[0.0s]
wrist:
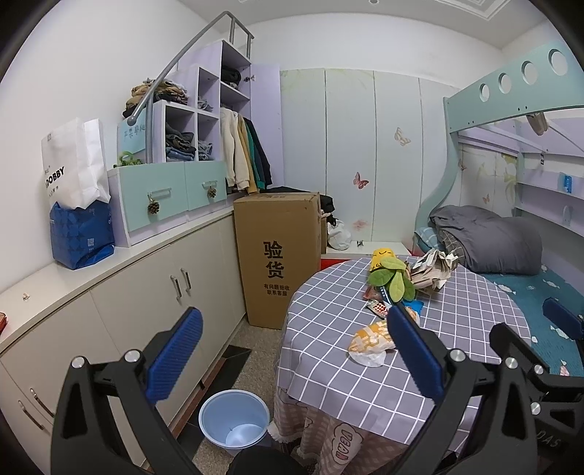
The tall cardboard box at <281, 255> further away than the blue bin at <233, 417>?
yes
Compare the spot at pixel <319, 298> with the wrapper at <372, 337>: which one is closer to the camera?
the wrapper at <372, 337>
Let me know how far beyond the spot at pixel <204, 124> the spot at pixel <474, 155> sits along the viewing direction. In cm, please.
17.8 centimetres
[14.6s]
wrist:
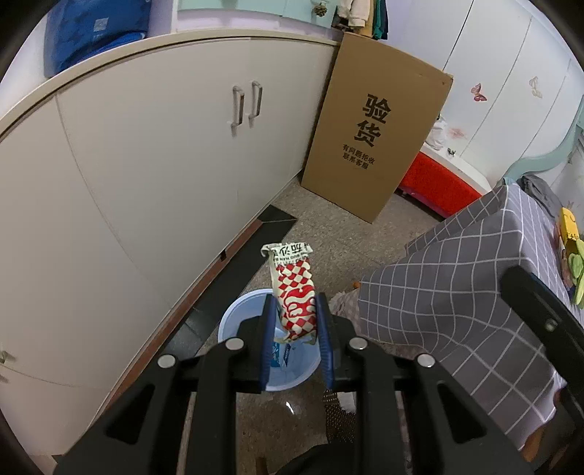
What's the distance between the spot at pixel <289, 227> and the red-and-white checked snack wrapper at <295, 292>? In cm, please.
90.1 centimetres
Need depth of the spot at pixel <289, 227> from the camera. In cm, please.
102.0 centimetres
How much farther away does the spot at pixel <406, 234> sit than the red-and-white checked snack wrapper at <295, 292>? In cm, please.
102.6 centimetres
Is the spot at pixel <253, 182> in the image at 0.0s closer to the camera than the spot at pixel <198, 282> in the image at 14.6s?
no
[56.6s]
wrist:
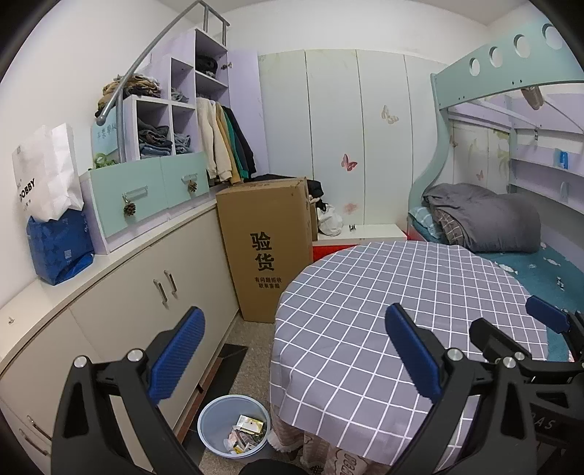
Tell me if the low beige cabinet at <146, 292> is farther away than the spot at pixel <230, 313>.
no
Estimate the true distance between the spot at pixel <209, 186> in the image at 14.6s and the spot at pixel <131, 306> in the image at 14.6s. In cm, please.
36.1 centimetres
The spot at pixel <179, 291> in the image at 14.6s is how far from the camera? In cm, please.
63.7 centimetres
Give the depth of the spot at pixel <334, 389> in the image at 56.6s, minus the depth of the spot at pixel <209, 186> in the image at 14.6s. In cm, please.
-29.3 centimetres
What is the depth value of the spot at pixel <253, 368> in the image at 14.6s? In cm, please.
7.0 centimetres
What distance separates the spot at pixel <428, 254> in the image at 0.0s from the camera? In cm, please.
47.8 centimetres
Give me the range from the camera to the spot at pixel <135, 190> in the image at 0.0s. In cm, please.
66.3 centimetres
